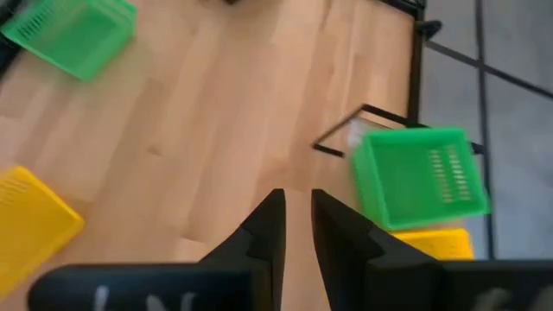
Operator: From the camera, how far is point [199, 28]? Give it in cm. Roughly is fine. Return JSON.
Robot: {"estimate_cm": 55}
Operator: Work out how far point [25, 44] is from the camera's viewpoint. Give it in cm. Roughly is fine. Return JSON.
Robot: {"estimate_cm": 41}
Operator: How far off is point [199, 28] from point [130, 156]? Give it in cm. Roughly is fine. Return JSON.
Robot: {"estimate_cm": 28}
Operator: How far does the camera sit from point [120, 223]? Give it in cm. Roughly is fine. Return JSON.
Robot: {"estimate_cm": 42}
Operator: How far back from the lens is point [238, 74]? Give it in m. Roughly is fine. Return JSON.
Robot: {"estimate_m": 0.54}
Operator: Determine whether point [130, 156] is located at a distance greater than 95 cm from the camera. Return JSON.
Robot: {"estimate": false}
